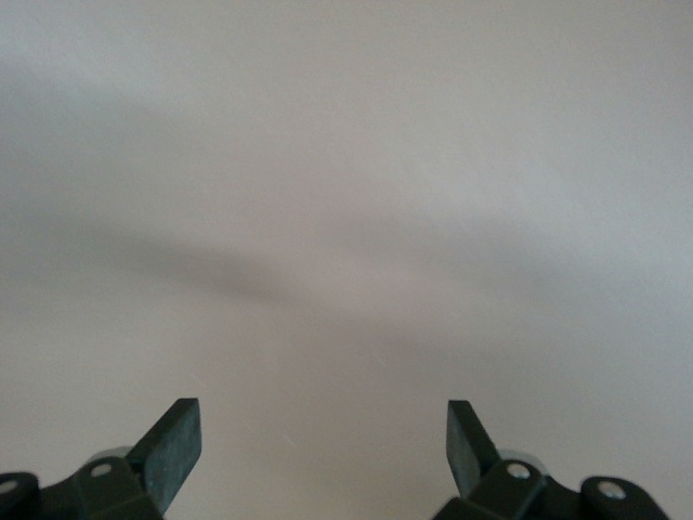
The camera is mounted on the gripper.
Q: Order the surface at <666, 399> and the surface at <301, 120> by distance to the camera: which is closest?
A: surface at <301, 120>
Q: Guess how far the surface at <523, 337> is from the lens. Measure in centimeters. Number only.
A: 33.5
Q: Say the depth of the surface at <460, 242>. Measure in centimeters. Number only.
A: 30.7
